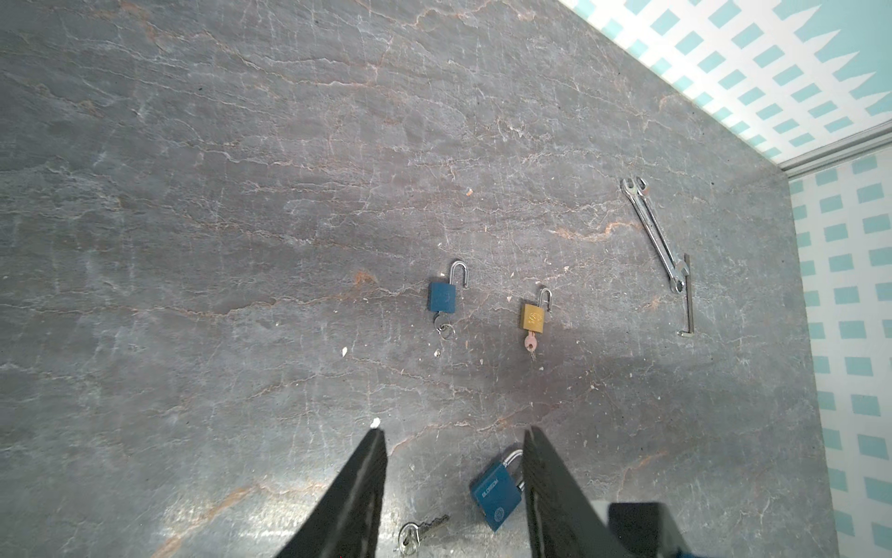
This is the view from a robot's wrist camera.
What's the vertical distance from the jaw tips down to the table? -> 178 mm
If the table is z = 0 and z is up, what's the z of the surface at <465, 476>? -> 0 mm
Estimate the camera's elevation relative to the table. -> 273 mm
